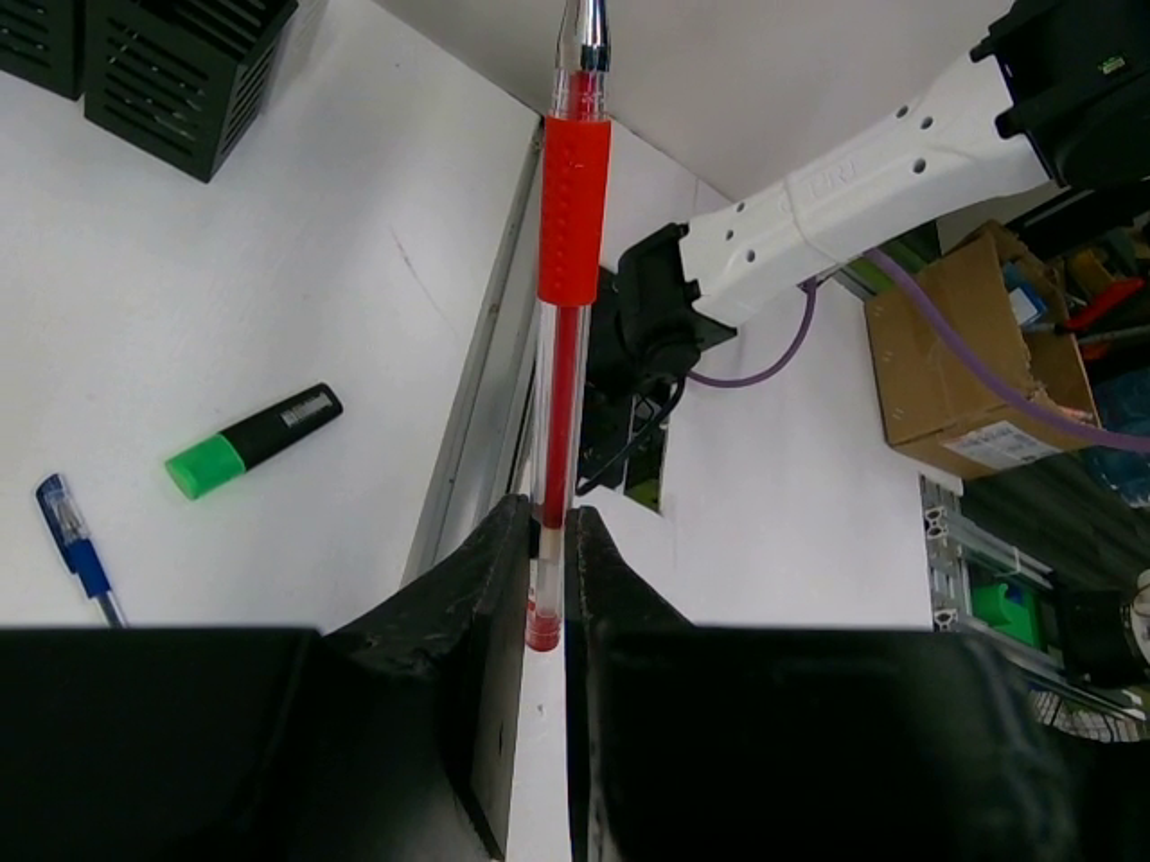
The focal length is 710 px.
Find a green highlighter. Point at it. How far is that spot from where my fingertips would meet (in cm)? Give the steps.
Where the fingertips would meet: pixel (546, 516), depth ≈ 14.9 cm
Green highlighter: pixel (241, 448), depth ≈ 39.7 cm
Forward = object depth − fingertip depth = 39.7 − 14.9 = 24.8 cm
Right of the fingertips ≈ -18.3 cm
Down from the fingertips ≈ -1.1 cm
Total distance = √(forward² + right² + down²) = √(24.8² + (-18.3)² + (-1.1)²) = 30.8 cm
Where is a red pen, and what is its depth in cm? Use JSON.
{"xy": [577, 144], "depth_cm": 10.5}
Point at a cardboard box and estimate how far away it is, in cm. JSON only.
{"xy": [944, 421], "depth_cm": 74.9}
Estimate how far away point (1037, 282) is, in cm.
82.2
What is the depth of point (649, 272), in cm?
47.7
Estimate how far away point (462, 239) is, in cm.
56.1
